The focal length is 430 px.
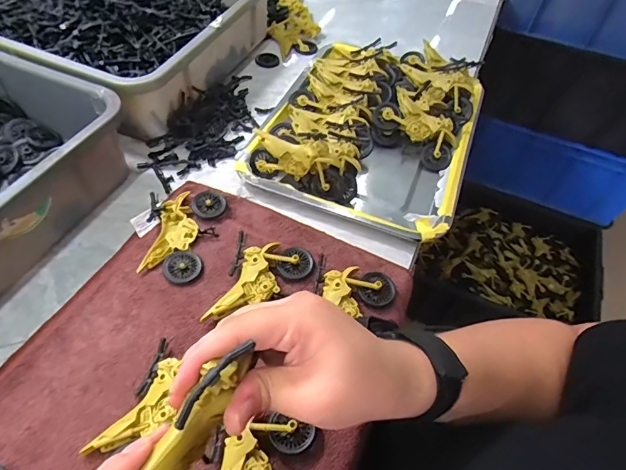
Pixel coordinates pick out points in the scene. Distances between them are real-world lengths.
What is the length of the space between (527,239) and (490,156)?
27.0cm

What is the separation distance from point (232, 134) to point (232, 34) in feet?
0.522

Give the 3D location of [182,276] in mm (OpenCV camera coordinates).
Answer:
(-130, 41, 424)

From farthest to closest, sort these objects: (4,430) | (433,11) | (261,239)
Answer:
(433,11), (261,239), (4,430)

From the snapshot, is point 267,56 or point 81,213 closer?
point 81,213

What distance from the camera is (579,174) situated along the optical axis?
1.198m

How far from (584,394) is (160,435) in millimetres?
255

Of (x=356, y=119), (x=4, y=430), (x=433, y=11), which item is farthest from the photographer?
(x=433, y=11)

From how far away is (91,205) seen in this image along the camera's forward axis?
0.471m

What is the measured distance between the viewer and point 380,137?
22.48 inches

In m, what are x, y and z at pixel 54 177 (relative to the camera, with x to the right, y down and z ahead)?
(-0.245, -0.054, 0.404)

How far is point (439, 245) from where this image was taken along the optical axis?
1235 mm

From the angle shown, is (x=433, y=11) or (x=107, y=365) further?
(x=433, y=11)

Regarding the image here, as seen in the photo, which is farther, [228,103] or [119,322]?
[228,103]

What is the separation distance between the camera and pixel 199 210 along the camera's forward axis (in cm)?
47.4

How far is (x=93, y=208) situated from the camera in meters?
0.477

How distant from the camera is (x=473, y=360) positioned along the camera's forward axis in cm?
29.4

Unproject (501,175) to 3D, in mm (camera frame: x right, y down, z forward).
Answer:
(563, -177, 1272)

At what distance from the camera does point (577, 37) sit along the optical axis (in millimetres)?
930

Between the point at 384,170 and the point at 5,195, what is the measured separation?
398mm

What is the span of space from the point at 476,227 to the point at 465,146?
775 mm

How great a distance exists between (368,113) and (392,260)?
0.216 m

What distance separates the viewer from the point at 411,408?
234 millimetres
